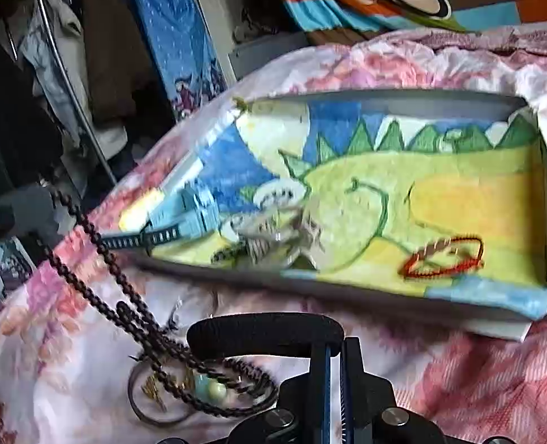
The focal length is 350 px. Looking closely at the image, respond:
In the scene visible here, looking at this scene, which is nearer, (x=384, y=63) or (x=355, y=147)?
(x=355, y=147)

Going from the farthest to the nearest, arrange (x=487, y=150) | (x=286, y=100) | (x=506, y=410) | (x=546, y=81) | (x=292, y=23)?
(x=292, y=23) → (x=546, y=81) → (x=286, y=100) → (x=487, y=150) → (x=506, y=410)

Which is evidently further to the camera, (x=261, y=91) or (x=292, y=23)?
(x=292, y=23)

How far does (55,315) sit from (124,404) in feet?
0.418

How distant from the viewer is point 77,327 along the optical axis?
0.275 meters

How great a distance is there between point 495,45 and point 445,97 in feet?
2.775

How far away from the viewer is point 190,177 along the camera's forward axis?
38.3cm

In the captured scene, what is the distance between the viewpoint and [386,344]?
0.192 meters

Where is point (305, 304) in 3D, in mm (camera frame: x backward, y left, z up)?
(-228, -21, -55)

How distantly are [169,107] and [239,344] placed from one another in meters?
1.173

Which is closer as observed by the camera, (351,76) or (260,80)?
(351,76)

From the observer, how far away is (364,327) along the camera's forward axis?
8.04 inches

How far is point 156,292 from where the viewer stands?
288mm

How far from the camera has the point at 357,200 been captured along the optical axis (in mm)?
282

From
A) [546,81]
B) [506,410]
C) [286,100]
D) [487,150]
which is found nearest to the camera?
[506,410]

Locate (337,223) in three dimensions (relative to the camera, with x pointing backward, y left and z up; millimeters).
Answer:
(-270, -50, -1)

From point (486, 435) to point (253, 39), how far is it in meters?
1.557

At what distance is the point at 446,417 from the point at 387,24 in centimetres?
136.6

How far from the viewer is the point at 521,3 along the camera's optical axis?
0.951m

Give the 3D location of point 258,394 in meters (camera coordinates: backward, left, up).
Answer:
(-0.185, 0.011, -0.099)

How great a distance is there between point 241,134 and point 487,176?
0.288 metres

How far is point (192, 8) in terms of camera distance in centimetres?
109.2

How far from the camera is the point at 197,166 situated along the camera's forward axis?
15.50 inches
